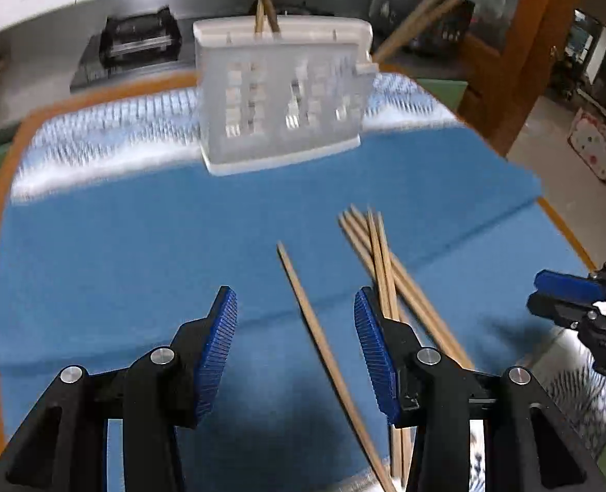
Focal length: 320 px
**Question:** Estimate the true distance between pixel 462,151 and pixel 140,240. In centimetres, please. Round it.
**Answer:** 43 centimetres.

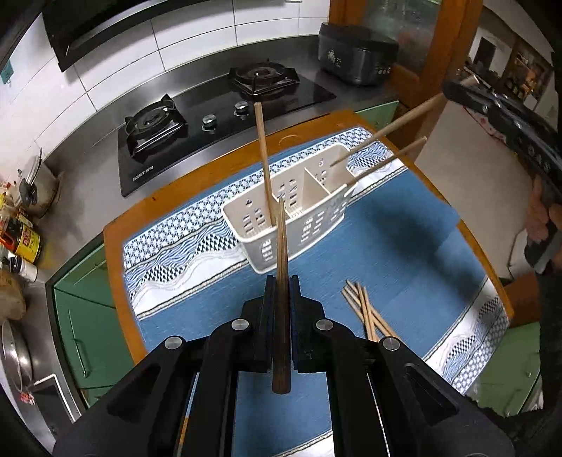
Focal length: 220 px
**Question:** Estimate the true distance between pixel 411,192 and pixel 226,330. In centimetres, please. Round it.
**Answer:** 48 centimetres.

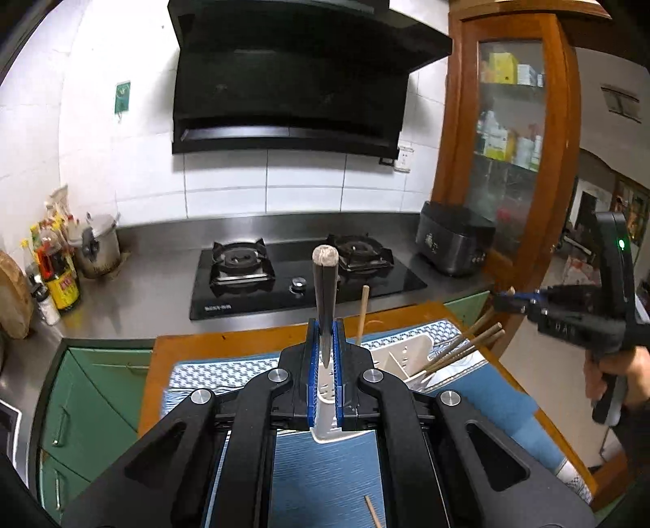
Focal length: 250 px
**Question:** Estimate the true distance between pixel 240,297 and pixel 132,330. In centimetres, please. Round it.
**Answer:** 33 centimetres.

